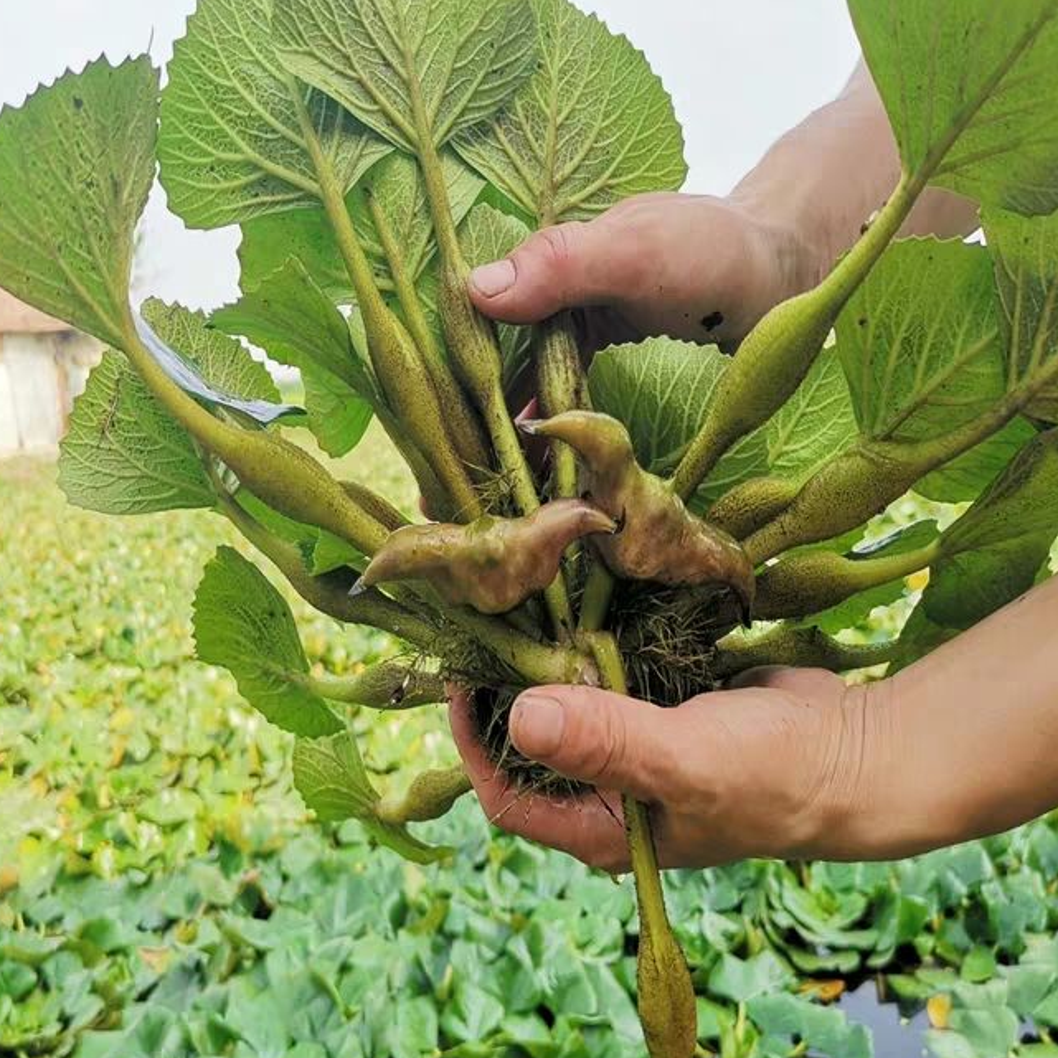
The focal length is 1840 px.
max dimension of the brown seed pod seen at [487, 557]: 6.9 cm
